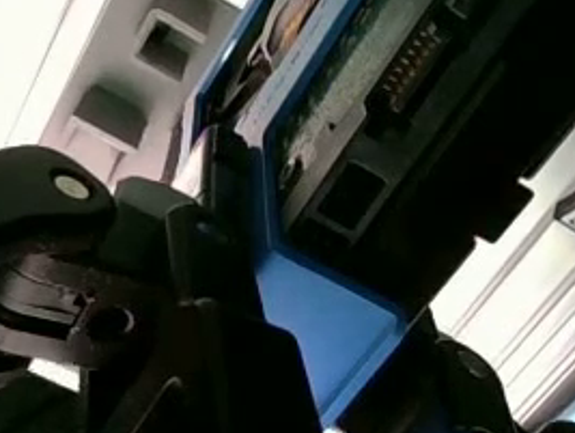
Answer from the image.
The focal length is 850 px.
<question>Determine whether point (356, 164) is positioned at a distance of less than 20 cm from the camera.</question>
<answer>yes</answer>
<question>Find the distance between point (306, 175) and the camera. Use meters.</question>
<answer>0.133</answer>
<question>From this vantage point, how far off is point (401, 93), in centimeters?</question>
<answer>12.2</answer>
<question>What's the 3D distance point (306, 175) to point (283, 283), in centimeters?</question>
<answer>1.9</answer>
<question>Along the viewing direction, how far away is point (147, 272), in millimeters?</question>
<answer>116</answer>
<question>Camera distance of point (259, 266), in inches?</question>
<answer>4.9</answer>
